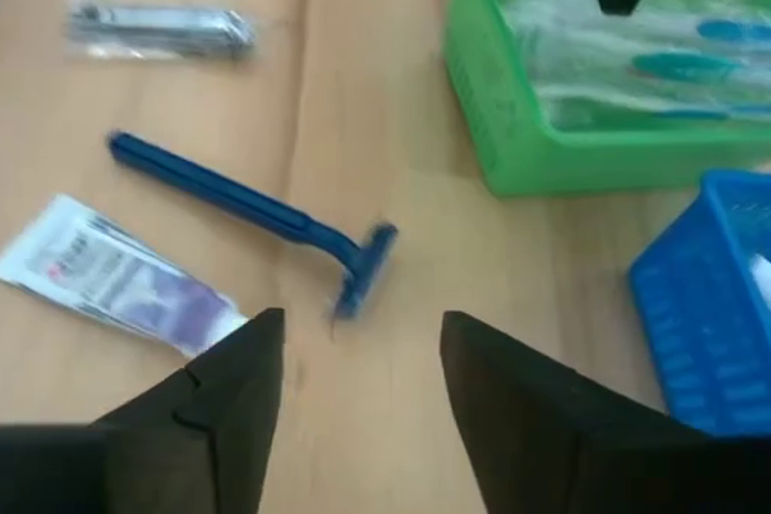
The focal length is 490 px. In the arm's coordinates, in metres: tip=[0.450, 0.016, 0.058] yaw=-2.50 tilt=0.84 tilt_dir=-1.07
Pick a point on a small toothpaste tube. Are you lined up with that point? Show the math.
Small toothpaste tube: pixel (75, 260)
Spot straight below the gripper: (325, 386)
Gap right in the picture ≈ -0.087 m
Gap up in the picture ≈ 0.036 m
Picture right, in the arm's axes = (cos(yaw), sin(yaw)) = (cos(-2.50), sin(-2.50)) = (-0.801, -0.598)
Picture up, in the arm's axes = (-sin(yaw), cos(yaw)) = (0.598, -0.801)
Move = gap right × picture right + gap up × picture up = -0.087 × (-0.801, -0.598) + 0.036 × (0.598, -0.801) = (0.091, 0.023) m
Goal = tip + move = (0.450, 0.016) + (0.091, 0.023) = (0.541, 0.039) m
Length of the move = √(0.091² + 0.023²) = 0.094 m
Lined up (within 0.02 m)? 0.094 ≥ 0.02, so no
